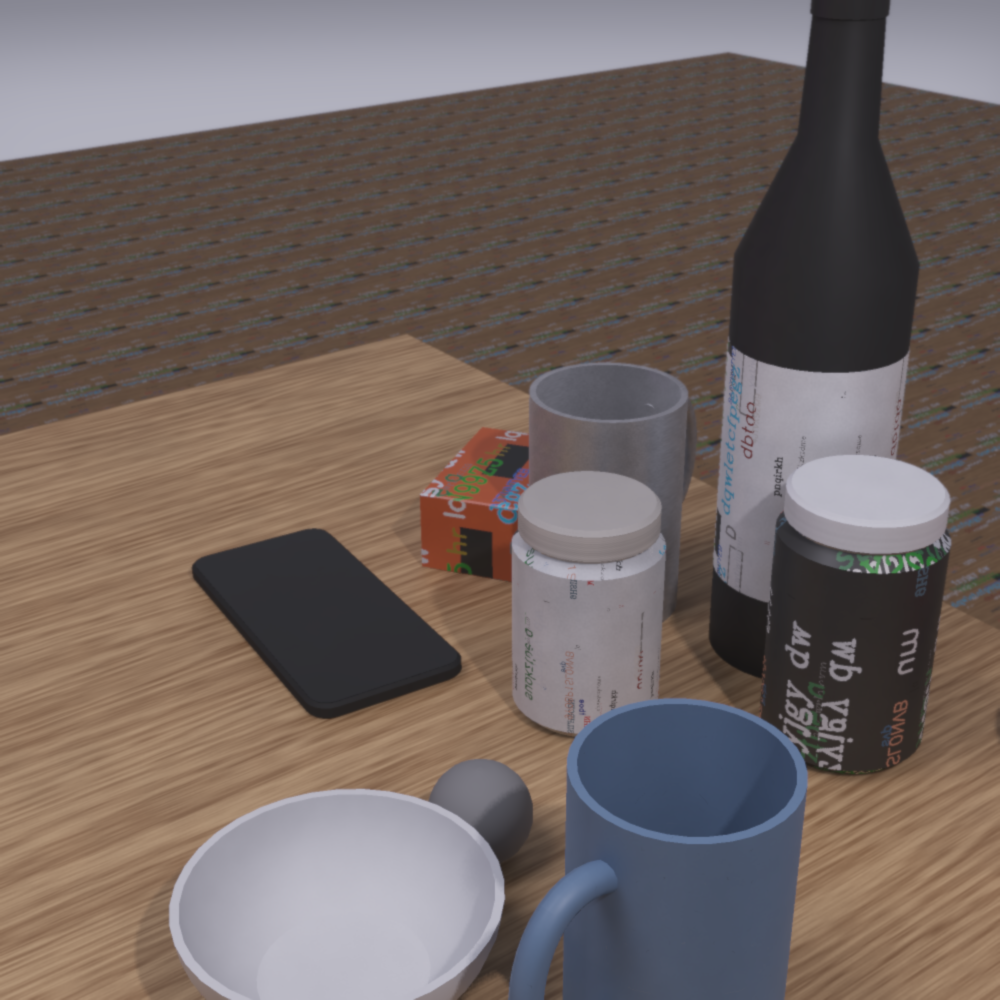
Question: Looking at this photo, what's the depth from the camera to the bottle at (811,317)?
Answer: 23.2 in

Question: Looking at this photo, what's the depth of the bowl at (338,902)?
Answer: 20.8 in

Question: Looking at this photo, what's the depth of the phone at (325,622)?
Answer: 27.5 in

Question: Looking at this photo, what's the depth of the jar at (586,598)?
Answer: 23.3 in

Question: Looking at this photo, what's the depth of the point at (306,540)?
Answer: 30.4 in

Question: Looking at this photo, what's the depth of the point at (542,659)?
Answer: 24.1 in

